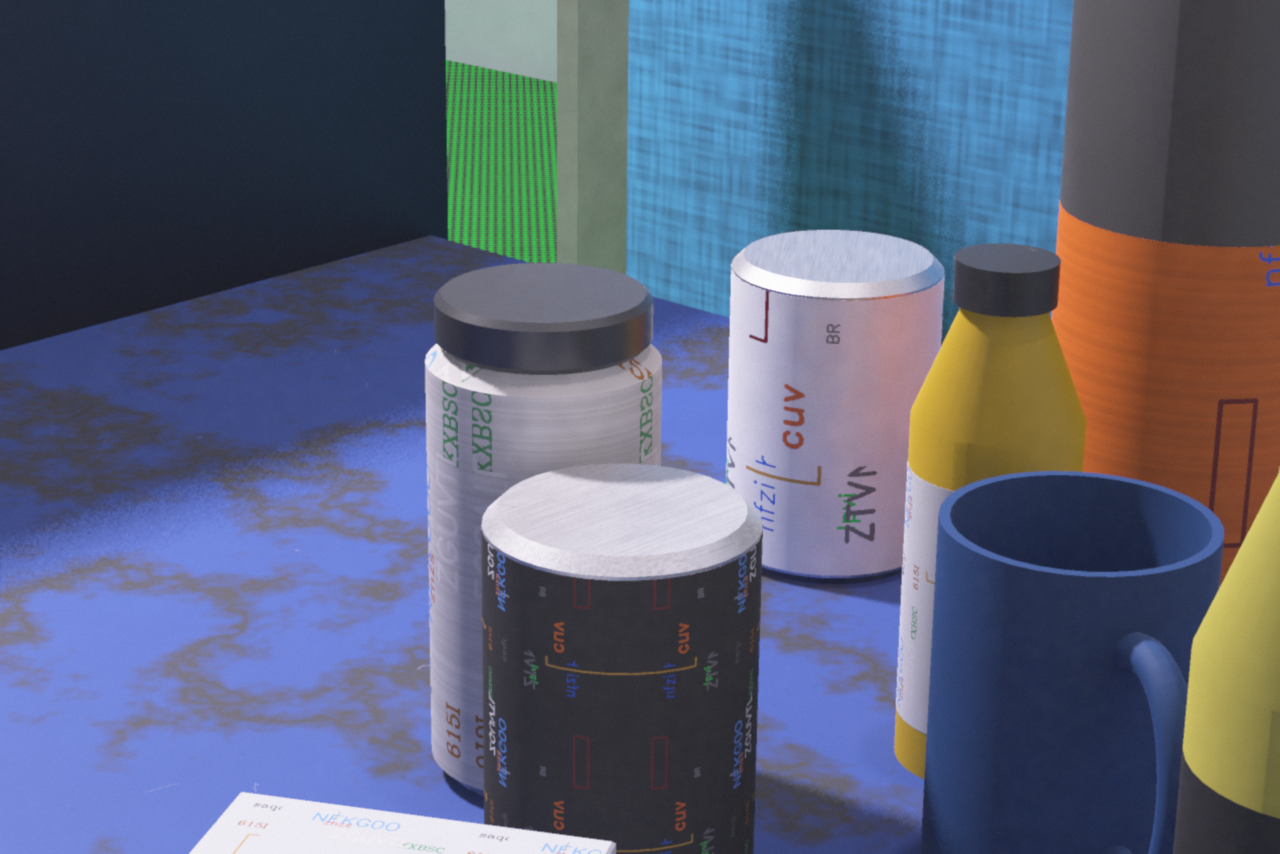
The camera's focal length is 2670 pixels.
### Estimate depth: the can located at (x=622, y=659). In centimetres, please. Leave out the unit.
67.5

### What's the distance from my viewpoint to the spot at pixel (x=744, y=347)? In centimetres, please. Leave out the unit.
92.0

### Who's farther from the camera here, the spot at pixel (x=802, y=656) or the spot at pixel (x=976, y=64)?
spot at pixel (x=976, y=64)

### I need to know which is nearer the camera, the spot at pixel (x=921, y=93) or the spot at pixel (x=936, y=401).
spot at pixel (x=936, y=401)

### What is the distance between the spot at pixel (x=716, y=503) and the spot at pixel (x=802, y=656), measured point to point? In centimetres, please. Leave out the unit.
18.4

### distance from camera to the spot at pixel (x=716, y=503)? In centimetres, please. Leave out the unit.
70.4

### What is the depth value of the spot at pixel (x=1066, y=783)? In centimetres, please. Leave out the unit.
68.6

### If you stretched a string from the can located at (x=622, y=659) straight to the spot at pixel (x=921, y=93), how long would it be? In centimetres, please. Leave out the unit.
70.7

